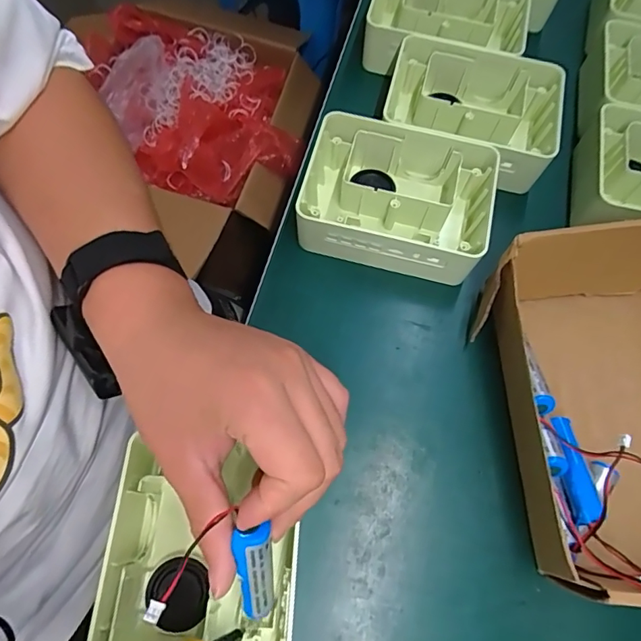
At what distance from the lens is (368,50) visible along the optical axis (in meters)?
0.45

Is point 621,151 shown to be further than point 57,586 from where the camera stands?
Yes

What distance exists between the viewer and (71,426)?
13.12 inches

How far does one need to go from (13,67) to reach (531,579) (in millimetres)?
446

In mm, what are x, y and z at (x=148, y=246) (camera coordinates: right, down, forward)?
(-101, -43, 282)

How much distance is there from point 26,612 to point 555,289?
0.45 m

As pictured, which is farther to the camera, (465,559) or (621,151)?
(621,151)

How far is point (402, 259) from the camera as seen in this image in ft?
1.20

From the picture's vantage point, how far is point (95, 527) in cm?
36.3

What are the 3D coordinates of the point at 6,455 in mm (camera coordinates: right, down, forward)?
(-188, 81, 288)

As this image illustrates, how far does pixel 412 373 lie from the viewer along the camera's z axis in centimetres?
35.4

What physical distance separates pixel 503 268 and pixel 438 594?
212 millimetres

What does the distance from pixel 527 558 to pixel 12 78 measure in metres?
0.43

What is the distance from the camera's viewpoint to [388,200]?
37.4 cm

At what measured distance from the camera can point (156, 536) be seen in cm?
30.5

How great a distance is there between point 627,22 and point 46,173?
1.666ft

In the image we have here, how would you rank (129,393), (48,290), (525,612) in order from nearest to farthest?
(129,393) → (525,612) → (48,290)

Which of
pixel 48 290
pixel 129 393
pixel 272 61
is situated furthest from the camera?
pixel 272 61

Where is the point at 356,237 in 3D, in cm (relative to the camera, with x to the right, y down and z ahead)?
(2.6, -6.0, 35.1)

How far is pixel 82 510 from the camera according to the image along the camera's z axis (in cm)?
36.0

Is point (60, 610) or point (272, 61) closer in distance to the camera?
point (60, 610)

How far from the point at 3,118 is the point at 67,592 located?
1.074 ft

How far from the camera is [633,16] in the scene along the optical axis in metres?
0.45
